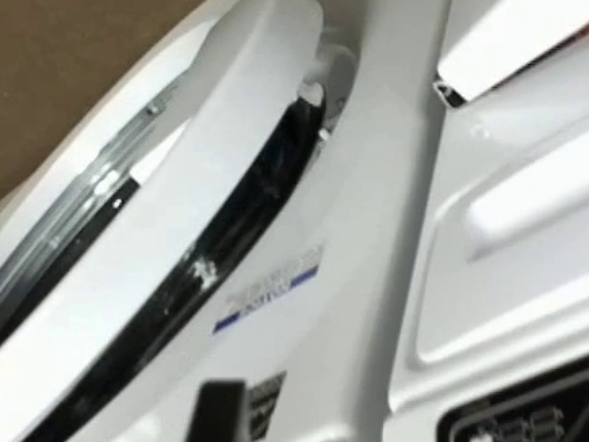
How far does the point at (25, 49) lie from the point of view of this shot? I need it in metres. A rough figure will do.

About 1.42 m

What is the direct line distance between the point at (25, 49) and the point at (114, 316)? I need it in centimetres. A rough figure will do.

About 97 cm

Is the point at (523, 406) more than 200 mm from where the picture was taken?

Yes

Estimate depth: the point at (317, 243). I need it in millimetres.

About 485 mm

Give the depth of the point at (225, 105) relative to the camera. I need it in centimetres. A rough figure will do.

About 56 cm

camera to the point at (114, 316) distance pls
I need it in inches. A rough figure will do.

About 21 in

